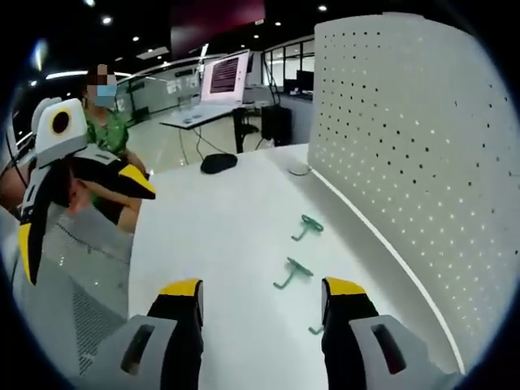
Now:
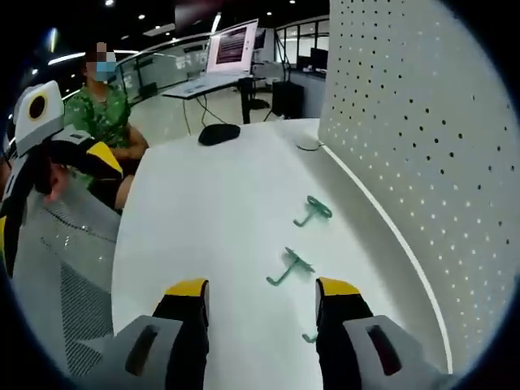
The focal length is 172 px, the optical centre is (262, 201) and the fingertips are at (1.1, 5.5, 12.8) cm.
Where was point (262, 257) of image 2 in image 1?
[267, 268]
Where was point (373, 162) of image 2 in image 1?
[356, 181]
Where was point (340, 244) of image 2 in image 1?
[332, 252]
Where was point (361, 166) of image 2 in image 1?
[347, 186]
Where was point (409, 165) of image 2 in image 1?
[390, 181]
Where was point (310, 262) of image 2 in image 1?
[308, 268]
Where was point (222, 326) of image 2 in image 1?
[227, 327]
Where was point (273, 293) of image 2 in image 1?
[277, 297]
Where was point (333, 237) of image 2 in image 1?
[327, 248]
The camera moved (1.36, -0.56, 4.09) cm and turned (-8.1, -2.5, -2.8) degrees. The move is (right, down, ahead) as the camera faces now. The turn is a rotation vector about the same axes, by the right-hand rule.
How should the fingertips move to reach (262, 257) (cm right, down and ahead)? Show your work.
Match in image 1: (267, 268)
Lens distortion: too large to triangulate
Estimated depth: about 19.3 cm
Right of the camera: about -0.1 cm
Down from the camera: about 6.6 cm
From the fingertips = (right, down, depth) - fingertips = (-0.1, 6.6, 19.3) - (1.1, 5.5, 12.8) = (-1.2, 1.1, 6.5) cm
Between the fingers? no
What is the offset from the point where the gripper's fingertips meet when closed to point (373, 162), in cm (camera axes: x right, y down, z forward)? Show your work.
Match in image 1: (356, 181)
Lens distortion: too large to triangulate
Estimated depth: about 22.7 cm
Right of the camera: about 17.5 cm
Down from the camera: about -6.1 cm
From the fingertips = (right, down, depth) - fingertips = (17.5, -6.1, 22.7) - (1.1, 5.5, 12.8) = (16.4, -11.6, 9.9) cm
Between the fingers? no
